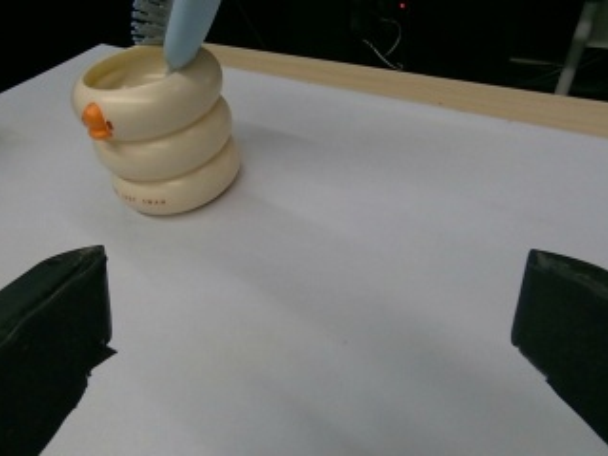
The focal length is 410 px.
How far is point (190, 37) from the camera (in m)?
0.234
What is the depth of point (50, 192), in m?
0.364
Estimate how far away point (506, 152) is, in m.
0.306
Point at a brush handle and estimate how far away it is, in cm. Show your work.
Location: (187, 33)
Opposite edges: (168, 28), (205, 38)
Apparent span = √((205 − 168)² + (38 − 28)²) = 38 px
Physical span ≈ 2.2 cm
Depth = focal length × physical span / apparent span = 410 × 2.2 / 38 = 23.7 cm
